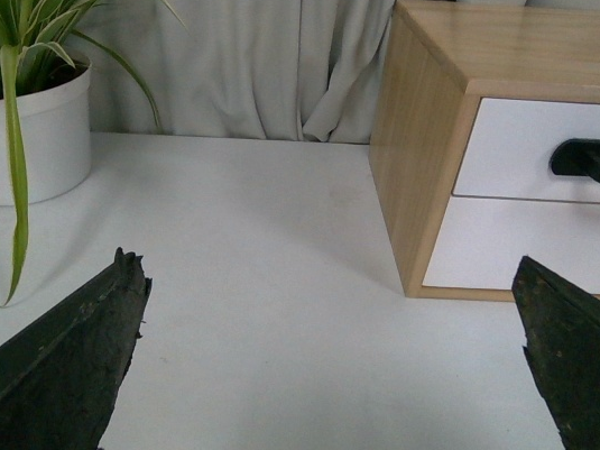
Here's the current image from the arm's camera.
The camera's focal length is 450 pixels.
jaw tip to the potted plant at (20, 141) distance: 0.347 m.
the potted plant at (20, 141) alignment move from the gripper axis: 0.222 m to the left, then 0.080 m down.
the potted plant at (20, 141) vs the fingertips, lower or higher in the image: Higher.
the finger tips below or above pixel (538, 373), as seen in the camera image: Above.
